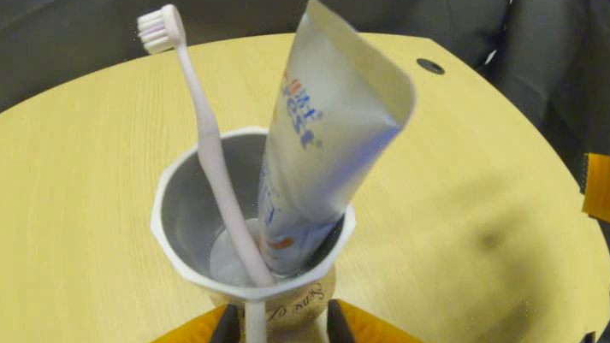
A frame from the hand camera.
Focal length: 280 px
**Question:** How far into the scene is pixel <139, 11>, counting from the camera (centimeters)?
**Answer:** 32.9 centimeters.

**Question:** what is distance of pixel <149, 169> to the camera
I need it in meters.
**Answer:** 0.241 meters.

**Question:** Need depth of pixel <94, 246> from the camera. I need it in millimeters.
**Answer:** 184 millimeters.

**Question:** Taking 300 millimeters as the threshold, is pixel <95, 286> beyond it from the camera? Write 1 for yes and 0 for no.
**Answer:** 0

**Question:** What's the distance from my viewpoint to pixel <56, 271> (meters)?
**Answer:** 0.158 meters.

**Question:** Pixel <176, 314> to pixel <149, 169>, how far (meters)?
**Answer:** 0.159 meters.

